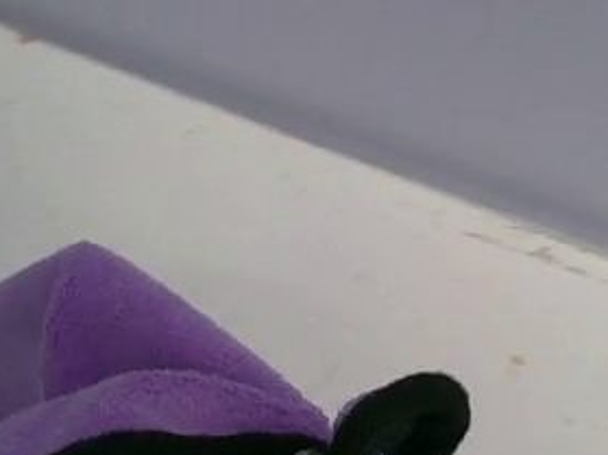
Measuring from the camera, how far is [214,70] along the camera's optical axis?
1.658 feet

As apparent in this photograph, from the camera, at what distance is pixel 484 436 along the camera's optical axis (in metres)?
0.46

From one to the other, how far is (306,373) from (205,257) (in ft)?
0.27

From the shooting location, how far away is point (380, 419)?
0.442 ft

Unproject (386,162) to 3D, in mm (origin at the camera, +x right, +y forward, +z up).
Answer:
(52, 527, 39)

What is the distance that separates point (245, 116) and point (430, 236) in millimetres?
131

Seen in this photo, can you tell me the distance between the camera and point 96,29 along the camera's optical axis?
501mm

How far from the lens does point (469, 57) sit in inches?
17.13

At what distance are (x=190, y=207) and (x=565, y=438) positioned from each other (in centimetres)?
25.0

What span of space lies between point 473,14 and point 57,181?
23.2 cm

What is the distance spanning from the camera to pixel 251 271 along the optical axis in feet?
1.55

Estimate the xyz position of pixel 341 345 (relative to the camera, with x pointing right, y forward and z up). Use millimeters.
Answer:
(21, 465, -65)

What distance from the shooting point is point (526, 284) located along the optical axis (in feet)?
1.67

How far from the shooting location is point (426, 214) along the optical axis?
1.683ft

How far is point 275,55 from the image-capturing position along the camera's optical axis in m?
0.48

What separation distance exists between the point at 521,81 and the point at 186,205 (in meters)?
0.19

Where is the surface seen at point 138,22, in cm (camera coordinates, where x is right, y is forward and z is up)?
(-8.8, 48.6, 11.0)
